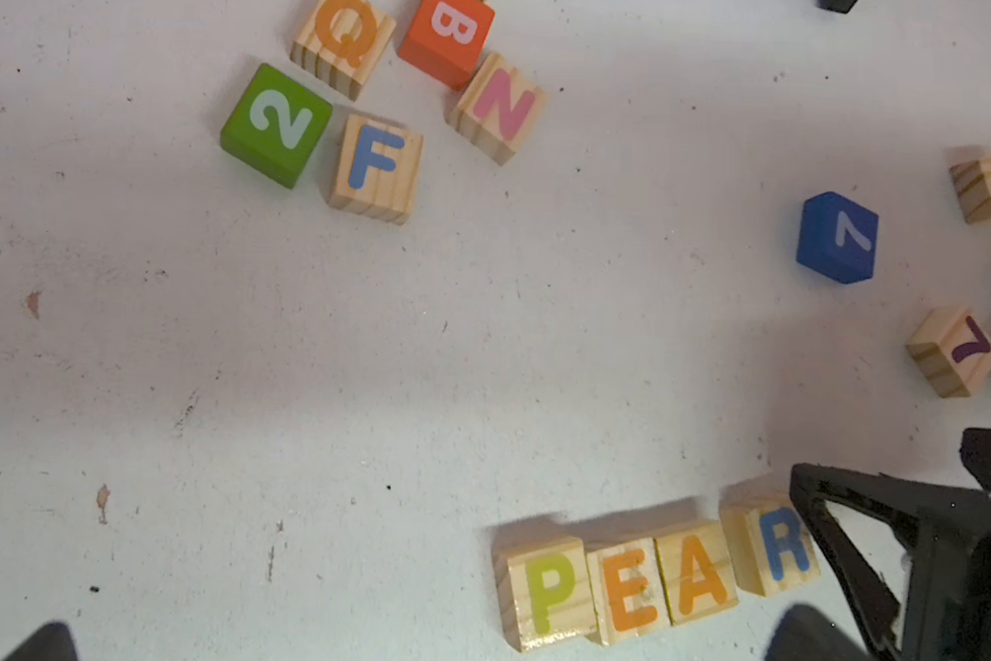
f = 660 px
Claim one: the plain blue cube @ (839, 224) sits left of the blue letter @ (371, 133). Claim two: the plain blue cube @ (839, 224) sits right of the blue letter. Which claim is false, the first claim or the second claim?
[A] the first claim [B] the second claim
[A]
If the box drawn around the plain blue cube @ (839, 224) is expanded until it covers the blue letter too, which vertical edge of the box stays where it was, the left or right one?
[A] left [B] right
[B]
